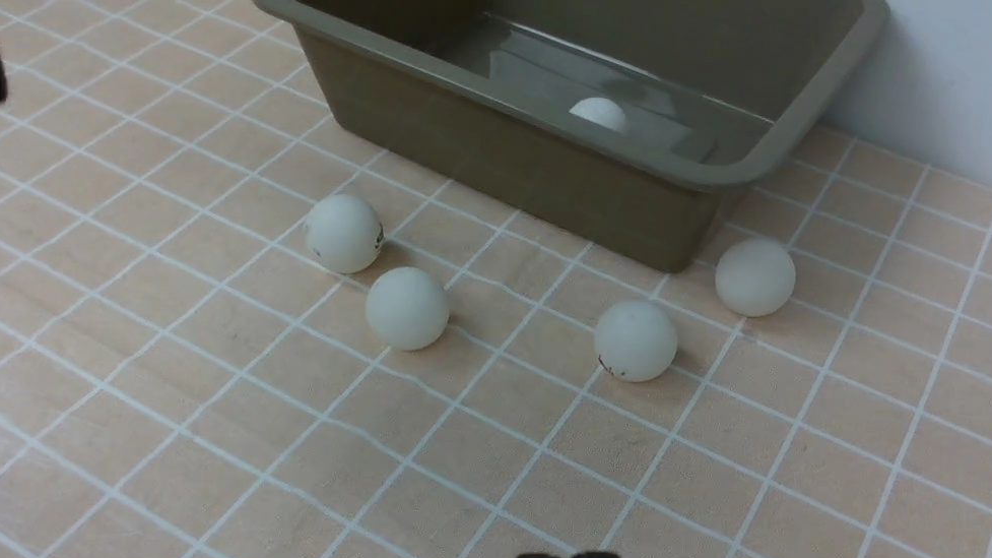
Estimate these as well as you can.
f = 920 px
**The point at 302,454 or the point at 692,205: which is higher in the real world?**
It's the point at 692,205.

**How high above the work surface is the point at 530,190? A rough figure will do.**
It's 23 mm up.

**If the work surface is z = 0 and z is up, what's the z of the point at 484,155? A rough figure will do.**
It's 37 mm up.

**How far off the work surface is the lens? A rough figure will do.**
The camera is at 341 mm.

